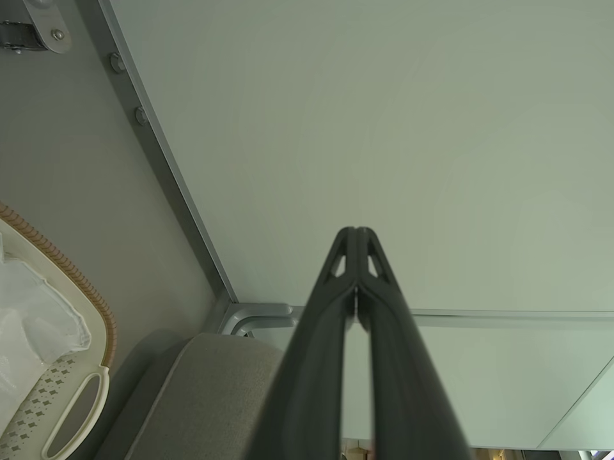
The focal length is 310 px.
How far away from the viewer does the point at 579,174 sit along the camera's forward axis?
1.664ft

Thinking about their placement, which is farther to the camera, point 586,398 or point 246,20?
point 586,398

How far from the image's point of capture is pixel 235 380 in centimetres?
58.7

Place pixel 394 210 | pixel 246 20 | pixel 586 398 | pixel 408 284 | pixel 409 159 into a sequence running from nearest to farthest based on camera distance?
1. pixel 246 20
2. pixel 409 159
3. pixel 394 210
4. pixel 408 284
5. pixel 586 398

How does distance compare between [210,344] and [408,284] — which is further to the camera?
[408,284]

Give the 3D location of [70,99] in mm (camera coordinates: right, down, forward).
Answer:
(-388, -215, 541)

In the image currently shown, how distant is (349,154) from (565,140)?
0.38 metres

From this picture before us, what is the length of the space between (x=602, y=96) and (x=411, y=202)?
0.36m

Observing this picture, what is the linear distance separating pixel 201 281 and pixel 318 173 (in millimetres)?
504

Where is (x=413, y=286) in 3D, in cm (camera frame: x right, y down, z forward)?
(27.9, 14.8, 79.0)

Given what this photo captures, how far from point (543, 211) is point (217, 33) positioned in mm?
687

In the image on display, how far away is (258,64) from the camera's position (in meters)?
0.52

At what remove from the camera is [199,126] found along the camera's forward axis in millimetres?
617

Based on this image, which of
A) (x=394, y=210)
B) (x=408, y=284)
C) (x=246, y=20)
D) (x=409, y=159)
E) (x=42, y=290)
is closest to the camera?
(x=42, y=290)

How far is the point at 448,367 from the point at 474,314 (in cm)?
28.5

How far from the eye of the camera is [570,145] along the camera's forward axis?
481 mm

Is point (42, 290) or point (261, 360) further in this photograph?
point (261, 360)

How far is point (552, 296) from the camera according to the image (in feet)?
2.35

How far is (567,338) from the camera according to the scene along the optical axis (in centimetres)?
80.1

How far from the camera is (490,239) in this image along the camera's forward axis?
0.65m

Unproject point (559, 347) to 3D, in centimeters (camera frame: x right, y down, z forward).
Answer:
(74.7, 35.4, 83.1)

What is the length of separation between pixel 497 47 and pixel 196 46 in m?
0.48

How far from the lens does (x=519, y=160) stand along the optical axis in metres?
0.52
